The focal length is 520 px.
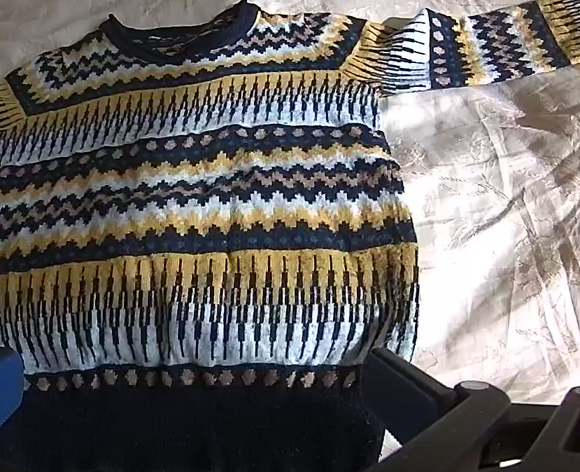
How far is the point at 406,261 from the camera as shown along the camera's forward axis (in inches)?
14.65

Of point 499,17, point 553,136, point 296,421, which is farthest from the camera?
point 499,17

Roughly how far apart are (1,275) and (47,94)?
26.1 cm

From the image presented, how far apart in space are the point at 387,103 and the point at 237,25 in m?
0.210

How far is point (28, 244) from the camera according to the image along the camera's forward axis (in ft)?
1.307

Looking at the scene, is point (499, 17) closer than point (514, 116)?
No

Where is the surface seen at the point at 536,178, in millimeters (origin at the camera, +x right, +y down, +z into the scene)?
(208, -46, 402)

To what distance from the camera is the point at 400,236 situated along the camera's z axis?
38.2cm

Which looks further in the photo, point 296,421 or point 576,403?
point 296,421

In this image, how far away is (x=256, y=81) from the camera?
1.694 ft

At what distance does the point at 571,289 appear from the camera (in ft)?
1.173

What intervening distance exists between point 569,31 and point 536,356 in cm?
35.0

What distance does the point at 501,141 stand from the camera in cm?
43.0

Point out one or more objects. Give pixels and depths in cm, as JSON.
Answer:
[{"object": "cream floral bedspread", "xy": [539, 195], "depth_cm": 39.5}, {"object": "knitted sweater", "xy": [191, 223], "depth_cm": 40.0}]

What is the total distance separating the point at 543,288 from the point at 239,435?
0.249 m

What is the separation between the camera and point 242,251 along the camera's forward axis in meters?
0.386

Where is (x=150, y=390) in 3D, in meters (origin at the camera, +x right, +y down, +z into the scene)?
(-0.098, 0.112, 0.355)

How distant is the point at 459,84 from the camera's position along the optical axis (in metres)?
0.484
